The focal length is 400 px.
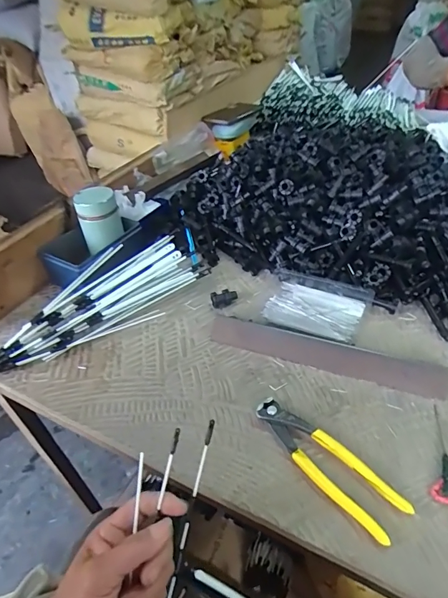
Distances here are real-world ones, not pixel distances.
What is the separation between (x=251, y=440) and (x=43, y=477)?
3.675 ft

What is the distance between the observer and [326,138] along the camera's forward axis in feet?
2.210

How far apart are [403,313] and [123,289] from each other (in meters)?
0.394

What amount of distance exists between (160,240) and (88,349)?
18.6cm

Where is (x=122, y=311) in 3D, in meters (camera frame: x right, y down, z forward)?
(-0.144, 0.017, 0.563)

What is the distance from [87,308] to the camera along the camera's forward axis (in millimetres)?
547

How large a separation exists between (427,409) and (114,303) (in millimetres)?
411

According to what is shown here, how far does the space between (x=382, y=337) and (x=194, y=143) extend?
1.999 ft

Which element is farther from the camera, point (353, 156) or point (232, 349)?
point (353, 156)

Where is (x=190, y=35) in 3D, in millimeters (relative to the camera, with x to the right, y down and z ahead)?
(-208, -1640, 2481)

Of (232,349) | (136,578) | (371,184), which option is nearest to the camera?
(136,578)

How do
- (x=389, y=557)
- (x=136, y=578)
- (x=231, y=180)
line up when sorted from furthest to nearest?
(x=231, y=180)
(x=389, y=557)
(x=136, y=578)

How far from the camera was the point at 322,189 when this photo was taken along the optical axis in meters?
0.652

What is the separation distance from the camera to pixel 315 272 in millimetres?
594

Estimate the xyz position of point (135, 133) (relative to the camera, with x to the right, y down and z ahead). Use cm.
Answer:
(-59.7, -111.2, 267.0)

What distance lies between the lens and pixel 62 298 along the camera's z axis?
54.3 centimetres

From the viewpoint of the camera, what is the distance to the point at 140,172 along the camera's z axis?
0.771 metres

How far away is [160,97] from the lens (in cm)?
244.9

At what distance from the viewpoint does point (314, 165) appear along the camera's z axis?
65.3cm

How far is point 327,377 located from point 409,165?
1.307 feet

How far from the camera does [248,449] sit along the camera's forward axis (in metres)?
0.410

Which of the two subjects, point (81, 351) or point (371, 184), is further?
point (371, 184)

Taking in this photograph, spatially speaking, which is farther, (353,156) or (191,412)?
(353,156)
